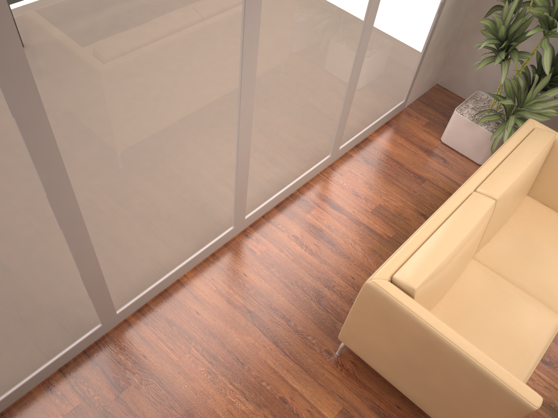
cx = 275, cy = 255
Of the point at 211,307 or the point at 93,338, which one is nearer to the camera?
the point at 93,338

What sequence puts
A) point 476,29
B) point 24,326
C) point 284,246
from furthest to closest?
point 476,29 > point 284,246 > point 24,326

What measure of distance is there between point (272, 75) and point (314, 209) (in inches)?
48.6

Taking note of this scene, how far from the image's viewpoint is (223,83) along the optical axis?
7.12 feet

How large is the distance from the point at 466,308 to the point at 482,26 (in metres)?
2.66

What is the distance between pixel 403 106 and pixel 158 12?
9.73ft

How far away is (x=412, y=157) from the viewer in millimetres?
3911

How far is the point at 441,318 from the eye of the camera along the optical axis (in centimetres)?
258

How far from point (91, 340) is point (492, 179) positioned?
2386 mm

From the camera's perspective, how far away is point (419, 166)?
12.6 feet

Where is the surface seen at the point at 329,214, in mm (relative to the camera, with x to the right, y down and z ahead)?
(388, -299, 3463)

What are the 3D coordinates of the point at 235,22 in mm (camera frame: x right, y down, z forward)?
(-164, -967, 1988)

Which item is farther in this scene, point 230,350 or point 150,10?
point 230,350

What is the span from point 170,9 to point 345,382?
2056mm

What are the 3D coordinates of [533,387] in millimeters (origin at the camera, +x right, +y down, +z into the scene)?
(1522, 781, 2841)

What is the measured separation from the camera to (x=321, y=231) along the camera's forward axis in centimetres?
337

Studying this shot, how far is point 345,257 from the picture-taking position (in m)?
3.25

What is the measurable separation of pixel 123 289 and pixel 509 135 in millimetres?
2863

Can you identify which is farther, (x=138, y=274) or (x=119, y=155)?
(x=138, y=274)

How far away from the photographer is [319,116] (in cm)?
310

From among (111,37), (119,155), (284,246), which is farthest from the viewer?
(284,246)

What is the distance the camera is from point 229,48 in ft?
6.76

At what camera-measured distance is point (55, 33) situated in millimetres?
1441
